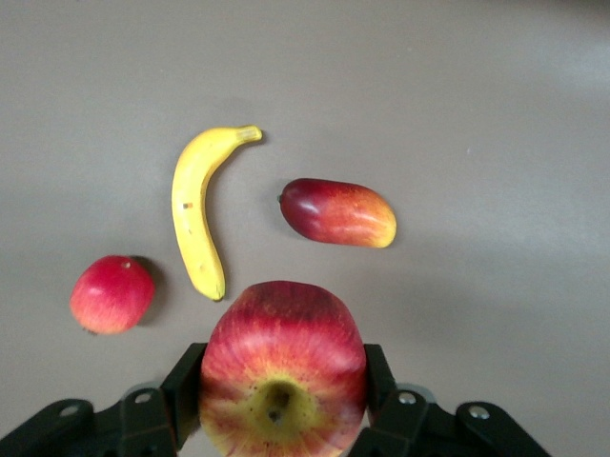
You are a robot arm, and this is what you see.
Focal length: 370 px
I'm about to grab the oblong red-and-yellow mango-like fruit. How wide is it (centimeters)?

6.0 centimetres.

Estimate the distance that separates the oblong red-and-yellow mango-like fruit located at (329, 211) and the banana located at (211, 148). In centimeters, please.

13.9 centimetres.

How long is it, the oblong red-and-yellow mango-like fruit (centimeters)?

11.6 centimetres.

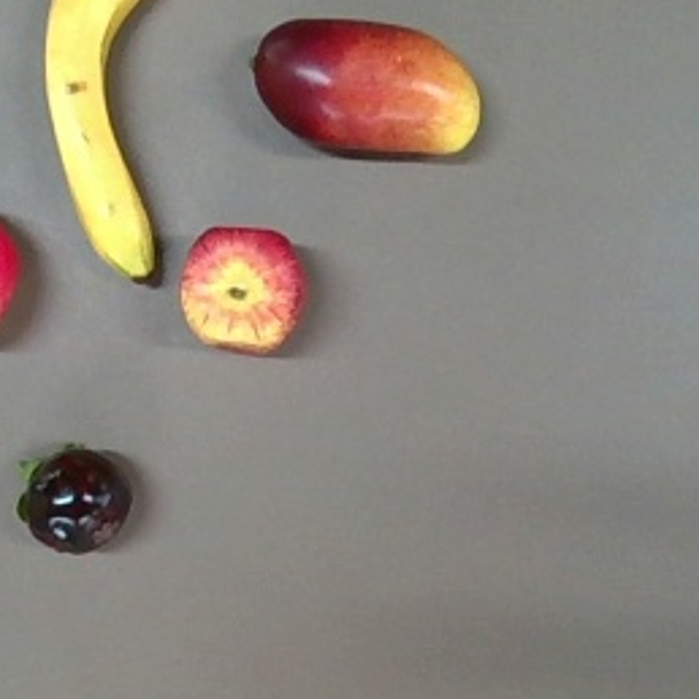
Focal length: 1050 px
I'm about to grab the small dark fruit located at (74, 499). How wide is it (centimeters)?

6.1 centimetres.

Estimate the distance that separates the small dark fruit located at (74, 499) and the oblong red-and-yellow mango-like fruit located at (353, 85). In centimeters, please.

26.7 centimetres.

